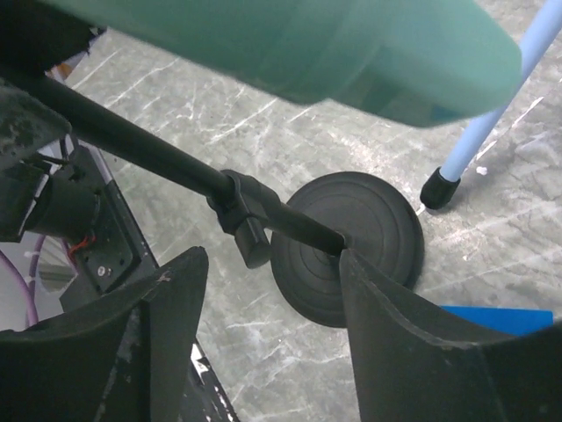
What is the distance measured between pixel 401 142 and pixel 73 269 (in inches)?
14.72

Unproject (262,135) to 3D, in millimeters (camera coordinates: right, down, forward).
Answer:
(-17, -70, 353)

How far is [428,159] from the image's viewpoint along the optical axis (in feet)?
0.901

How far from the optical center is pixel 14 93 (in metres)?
0.070

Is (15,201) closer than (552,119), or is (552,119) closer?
(552,119)

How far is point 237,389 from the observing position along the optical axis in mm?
299

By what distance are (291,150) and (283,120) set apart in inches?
1.33

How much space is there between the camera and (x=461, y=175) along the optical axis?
261mm

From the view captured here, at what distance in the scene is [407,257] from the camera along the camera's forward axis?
25.3cm

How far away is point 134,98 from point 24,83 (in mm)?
405

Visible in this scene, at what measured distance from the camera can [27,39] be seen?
8.6 cm

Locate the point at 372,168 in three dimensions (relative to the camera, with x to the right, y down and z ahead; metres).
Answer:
(0.071, -0.033, 0.293)

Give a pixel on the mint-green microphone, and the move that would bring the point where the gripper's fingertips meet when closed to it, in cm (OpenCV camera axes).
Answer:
(302, 44), offset (0.6, -3.9, -10.2)

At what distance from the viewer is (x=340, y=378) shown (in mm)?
264

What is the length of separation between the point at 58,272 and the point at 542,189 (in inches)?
18.77

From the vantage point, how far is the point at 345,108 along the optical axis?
319 millimetres

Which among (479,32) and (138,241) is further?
(138,241)

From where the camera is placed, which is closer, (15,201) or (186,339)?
(186,339)
